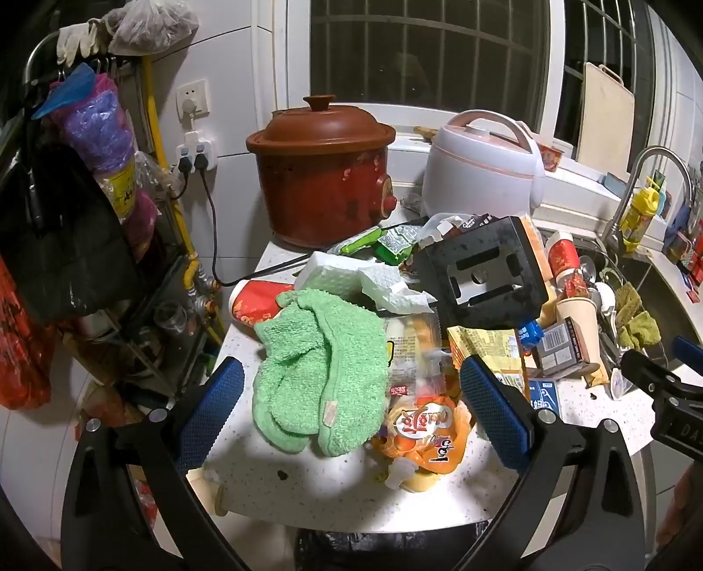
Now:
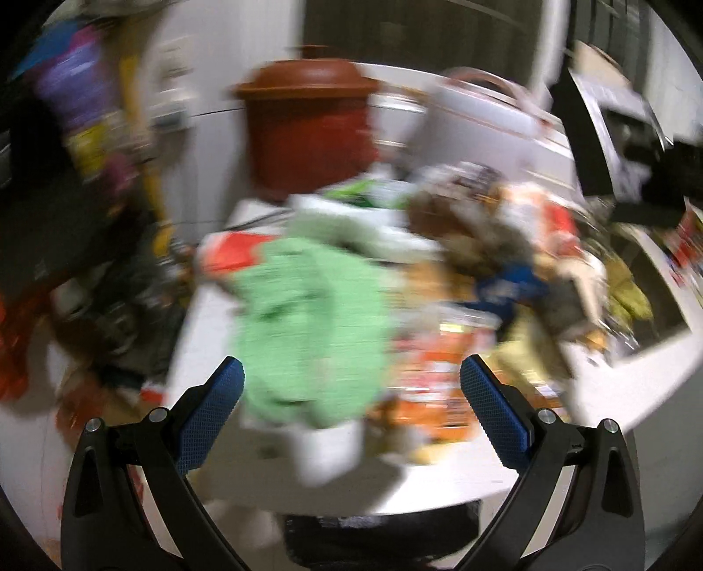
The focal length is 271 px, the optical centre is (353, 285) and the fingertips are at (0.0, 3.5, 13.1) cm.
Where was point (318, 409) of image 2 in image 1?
[324, 440]
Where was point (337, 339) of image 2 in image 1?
[340, 384]
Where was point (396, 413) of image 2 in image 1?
[394, 447]
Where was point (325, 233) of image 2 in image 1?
[335, 287]
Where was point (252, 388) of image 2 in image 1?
[266, 421]
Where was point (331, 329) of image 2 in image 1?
[336, 376]
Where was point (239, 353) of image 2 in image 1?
[257, 390]
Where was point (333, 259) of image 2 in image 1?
[341, 313]
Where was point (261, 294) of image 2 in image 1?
[277, 343]
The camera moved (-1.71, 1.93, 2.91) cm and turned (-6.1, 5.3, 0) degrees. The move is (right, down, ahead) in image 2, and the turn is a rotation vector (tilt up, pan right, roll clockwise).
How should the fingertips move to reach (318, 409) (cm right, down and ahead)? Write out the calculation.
Same point in image 1: (324, 440)
Lens distortion: too large to triangulate
Depth ≈ 15.3 cm
Right of the camera ≈ -2.1 cm
Down from the camera ≈ 7.6 cm
Offset = (right, down, depth) − fingertips = (-2.1, 7.6, 15.3) − (0.0, 3.5, 13.1) = (-2.1, 4.1, 2.2) cm
Between the fingers? no
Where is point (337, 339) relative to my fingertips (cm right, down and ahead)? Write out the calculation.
Same point in image 1: (340, 384)
Lens distortion: small
With the camera's turn undone = (340, 384) rotated by (6.1, -5.3, 0) degrees = (315, 353)
Parallax in x = 315 − 337 = -22 px
Pixels from centre = 315 − 353 = -38 px
Depth = (focal length × move right − pixels from centre × move ahead) ÷ parallax = (271 × (-1.71) − (-38) × 2.91) ÷ (-22) = (-463.41 − (-110.58)) ÷ (-22) = -352.83 ÷ (-22) = 16.0 cm
Right of the camera = (x − centre x) × depth ÷ focal length = (337 − 353) × 16.0 ÷ 271 = -0.9 cm
Down from the camera = (y − centre y) × depth ÷ focal length = (339 − 285) × 16.0 ÷ 271 = 3.2 cm
Offset = (right, down, depth) − fingertips = (-0.9, 3.2, 16.0) − (0.0, 3.5, 13.1) = (-0.9, -0.3, 2.9) cm
Between the fingers? no
